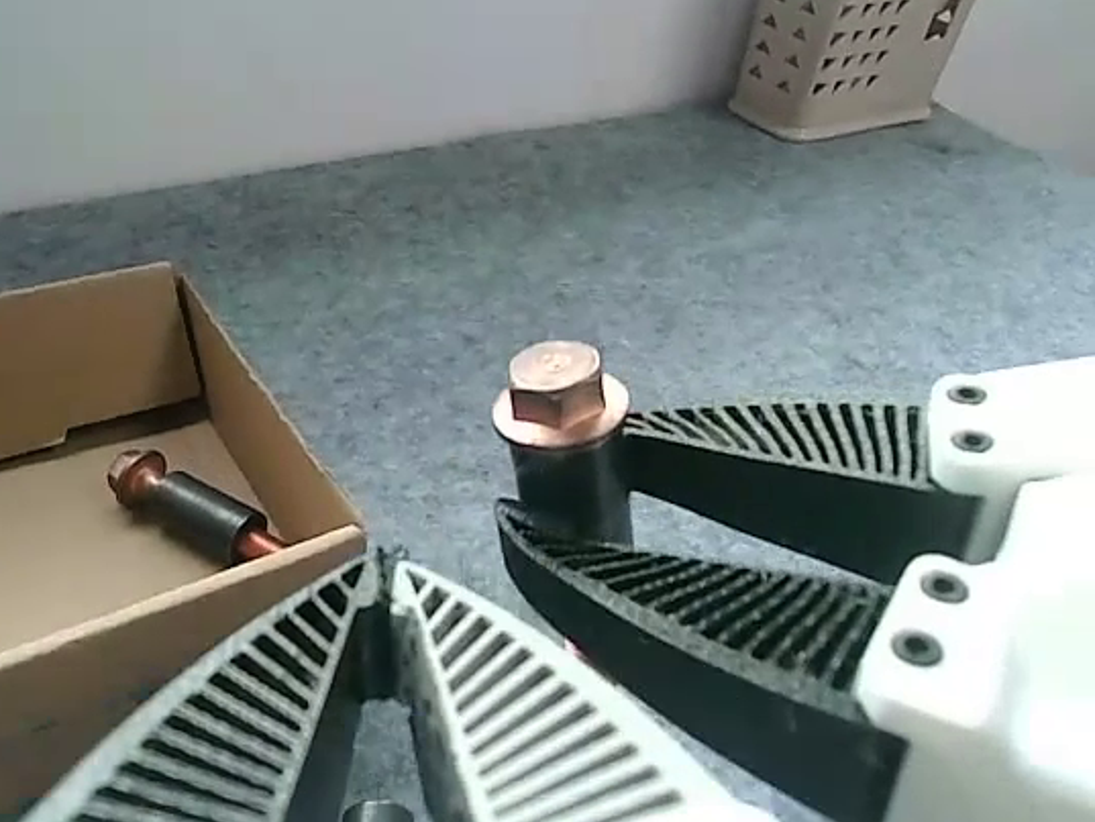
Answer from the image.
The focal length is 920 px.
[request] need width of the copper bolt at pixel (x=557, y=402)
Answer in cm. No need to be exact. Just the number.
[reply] 2
